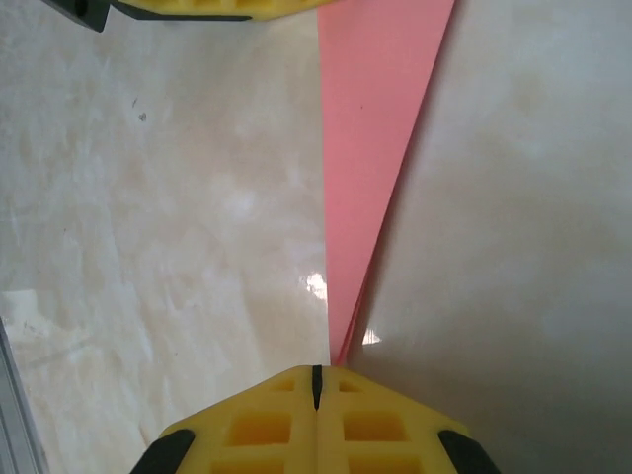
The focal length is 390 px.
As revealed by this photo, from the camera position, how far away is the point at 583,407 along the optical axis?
0.067m

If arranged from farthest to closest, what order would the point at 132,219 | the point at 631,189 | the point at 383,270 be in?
the point at 132,219 > the point at 383,270 > the point at 631,189

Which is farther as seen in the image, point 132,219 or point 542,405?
point 132,219

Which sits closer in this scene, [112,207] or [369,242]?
[369,242]

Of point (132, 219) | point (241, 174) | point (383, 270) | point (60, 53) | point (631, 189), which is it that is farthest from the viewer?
point (60, 53)

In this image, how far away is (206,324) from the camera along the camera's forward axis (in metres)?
0.126

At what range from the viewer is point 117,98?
168 millimetres

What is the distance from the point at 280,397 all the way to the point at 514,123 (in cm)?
7.0

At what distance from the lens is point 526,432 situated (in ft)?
0.236

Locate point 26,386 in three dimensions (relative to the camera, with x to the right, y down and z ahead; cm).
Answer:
(-16.4, 8.2, 21.7)

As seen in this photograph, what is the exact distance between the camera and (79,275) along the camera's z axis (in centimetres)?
18.3

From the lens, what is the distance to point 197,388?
12.8 cm

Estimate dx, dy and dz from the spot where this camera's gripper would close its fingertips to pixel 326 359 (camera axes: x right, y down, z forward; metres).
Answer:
(0.002, -0.005, 0.006)

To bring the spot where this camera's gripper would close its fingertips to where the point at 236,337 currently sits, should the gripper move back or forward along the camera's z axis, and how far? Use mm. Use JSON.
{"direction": "forward", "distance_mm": 25}

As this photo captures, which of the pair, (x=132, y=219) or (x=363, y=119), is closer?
(x=363, y=119)

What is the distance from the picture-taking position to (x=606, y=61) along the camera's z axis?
0.219 ft

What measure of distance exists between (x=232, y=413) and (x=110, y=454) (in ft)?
0.419

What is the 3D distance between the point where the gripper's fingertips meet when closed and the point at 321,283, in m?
0.025

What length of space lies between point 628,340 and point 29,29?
1.055 ft

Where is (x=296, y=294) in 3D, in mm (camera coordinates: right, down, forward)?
(-5, 14, 105)

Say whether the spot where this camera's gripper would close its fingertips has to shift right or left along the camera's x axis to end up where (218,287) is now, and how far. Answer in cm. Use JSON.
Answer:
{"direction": "left", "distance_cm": 3.2}

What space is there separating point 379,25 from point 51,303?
0.206m

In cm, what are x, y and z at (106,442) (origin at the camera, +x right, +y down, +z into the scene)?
(-8.9, 8.5, 16.2)

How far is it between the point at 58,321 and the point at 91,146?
90 millimetres

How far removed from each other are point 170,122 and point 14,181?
16.7 centimetres

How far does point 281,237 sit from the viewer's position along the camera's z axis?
0.109m

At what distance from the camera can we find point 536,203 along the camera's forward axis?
0.072 meters
